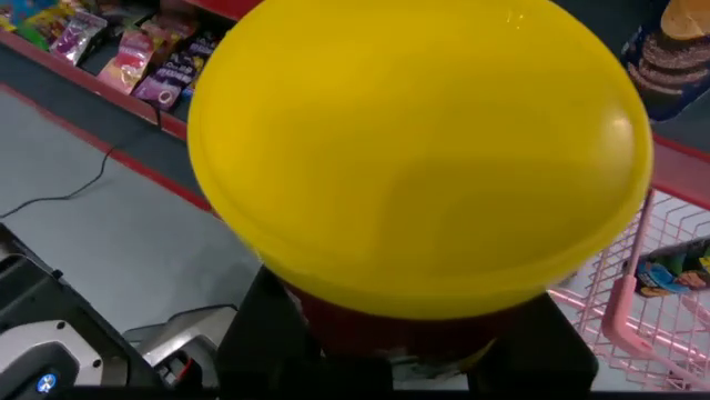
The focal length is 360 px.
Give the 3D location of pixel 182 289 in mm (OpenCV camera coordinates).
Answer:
(-540, 283, 1155)

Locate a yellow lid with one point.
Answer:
[422, 145]

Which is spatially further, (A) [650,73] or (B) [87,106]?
(B) [87,106]

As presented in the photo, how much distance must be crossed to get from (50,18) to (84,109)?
478 mm

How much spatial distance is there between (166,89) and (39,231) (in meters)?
0.853

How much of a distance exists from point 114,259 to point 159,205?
8.73 inches

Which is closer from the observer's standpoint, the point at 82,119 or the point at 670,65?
the point at 670,65

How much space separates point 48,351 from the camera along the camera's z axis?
35.2cm

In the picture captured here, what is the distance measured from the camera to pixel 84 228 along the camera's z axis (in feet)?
4.087

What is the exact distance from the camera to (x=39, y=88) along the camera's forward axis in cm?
137.8

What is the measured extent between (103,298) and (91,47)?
753 millimetres

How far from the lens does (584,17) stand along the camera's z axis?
34.8 centimetres

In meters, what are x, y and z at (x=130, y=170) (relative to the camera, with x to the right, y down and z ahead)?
(-0.801, -0.108, 1.308)

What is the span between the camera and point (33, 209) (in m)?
1.280

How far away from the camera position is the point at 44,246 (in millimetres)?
1231

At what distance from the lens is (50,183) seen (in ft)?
4.260

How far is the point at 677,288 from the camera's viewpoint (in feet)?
1.594
